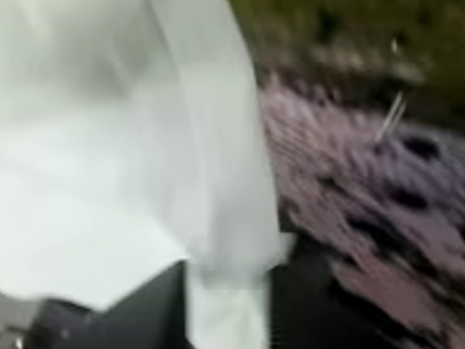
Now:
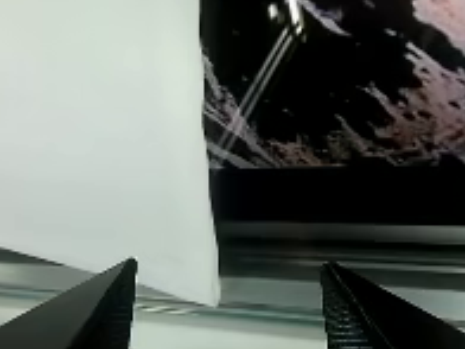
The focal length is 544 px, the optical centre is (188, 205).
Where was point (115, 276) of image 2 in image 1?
on the gripper
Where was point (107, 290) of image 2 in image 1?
on the gripper
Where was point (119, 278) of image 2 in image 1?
on the gripper
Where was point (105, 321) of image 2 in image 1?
on the gripper
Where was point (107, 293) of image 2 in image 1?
on the gripper
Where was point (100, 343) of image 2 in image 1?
on the gripper
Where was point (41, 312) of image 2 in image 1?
on the gripper
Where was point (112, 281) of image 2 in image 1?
on the gripper
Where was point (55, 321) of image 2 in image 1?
on the gripper
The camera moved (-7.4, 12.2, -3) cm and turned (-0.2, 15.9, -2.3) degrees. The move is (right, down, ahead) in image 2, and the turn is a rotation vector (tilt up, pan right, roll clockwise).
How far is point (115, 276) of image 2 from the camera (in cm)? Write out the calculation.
In image 1: it moves with the camera, so can't triangulate
Depth ≈ 15.7 cm
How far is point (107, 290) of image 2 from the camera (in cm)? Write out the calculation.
In image 1: it moves with the camera, so can't triangulate
Depth ≈ 14.6 cm
